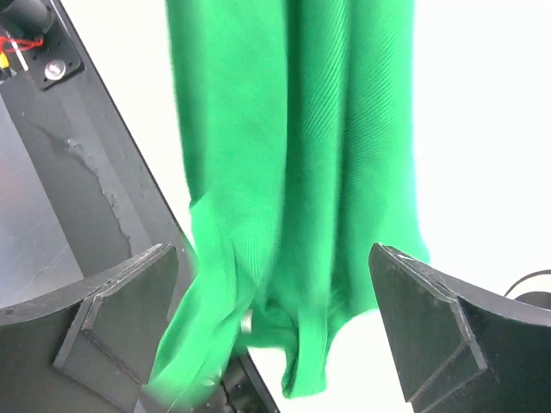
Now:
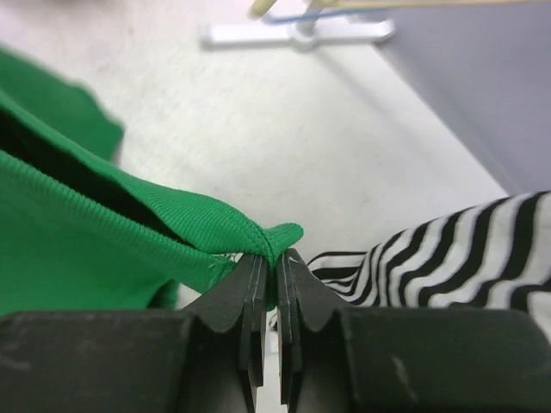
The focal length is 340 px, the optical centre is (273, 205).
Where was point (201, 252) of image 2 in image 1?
moved
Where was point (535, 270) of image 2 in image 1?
out of view
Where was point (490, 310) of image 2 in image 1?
on the gripper
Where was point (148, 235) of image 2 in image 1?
moved
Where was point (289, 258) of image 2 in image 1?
on the gripper
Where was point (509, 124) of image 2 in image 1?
out of view
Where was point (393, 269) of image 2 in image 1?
out of view
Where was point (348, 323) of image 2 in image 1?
on the gripper
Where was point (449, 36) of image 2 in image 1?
out of view
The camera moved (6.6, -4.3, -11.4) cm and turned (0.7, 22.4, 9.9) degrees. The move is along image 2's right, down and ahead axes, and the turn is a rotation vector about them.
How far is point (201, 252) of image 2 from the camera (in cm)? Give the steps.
Match in image 1: it moved, so can't triangulate
Depth ≈ 13.7 cm
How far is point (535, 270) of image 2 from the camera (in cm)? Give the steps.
Match in image 1: out of view, so can't triangulate
Depth ≈ 28.3 cm
